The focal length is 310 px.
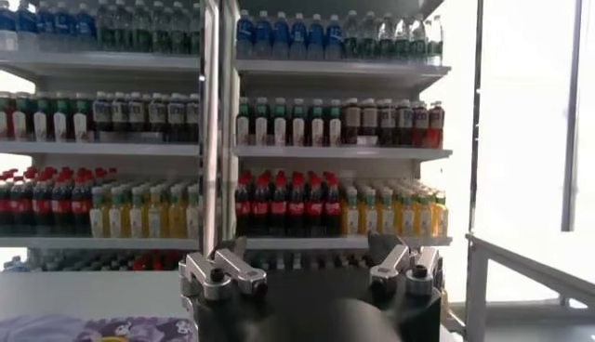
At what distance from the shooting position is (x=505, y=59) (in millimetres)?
1687

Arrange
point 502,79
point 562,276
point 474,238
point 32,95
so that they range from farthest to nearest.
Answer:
point 502,79, point 32,95, point 474,238, point 562,276

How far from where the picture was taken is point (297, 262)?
1.305 m

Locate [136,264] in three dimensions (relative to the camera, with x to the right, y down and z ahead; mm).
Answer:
(-655, 355, 1218)

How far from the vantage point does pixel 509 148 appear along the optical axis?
5.729 feet

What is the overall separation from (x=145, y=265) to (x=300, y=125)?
0.836 meters

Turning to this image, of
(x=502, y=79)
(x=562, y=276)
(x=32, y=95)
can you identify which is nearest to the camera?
(x=562, y=276)

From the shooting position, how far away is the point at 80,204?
1171mm

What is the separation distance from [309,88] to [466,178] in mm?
924

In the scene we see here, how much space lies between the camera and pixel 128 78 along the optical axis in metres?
1.416

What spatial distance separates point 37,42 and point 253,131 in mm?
931

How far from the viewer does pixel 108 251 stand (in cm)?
139.1

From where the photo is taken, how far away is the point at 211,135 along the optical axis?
3.508 ft

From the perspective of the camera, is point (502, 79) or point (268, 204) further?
point (502, 79)

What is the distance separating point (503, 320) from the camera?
73.45 inches

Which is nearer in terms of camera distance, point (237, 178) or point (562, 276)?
point (562, 276)

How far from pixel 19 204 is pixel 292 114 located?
43.06 inches

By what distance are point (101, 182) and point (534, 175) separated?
7.438 ft

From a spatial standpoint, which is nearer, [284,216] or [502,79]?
[284,216]

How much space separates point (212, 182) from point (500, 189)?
1624 mm

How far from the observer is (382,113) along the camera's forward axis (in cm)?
125.2

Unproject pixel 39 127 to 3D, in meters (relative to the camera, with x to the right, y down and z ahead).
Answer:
(-1.010, -0.182, 1.182)

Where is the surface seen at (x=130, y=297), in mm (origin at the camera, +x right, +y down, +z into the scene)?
(-310, 224, 558)
